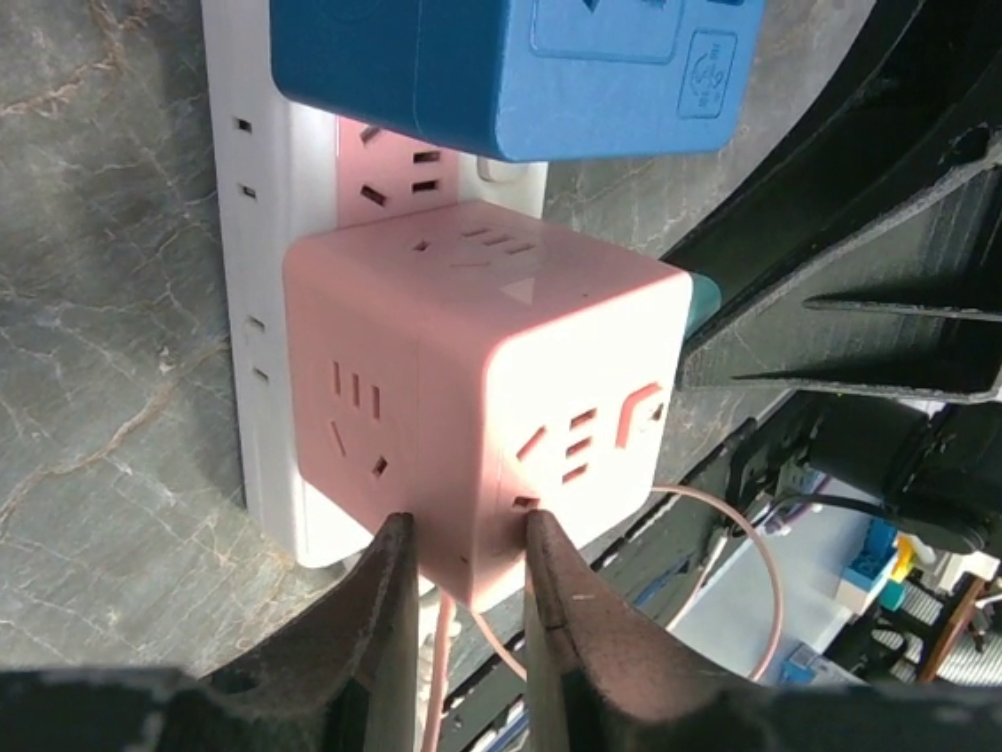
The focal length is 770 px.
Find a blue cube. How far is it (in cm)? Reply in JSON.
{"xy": [518, 80], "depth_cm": 9.9}
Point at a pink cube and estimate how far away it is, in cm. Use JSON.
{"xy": [488, 329], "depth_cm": 12.2}
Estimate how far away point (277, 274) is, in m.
0.157
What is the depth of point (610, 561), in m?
0.397
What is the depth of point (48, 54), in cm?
13.6
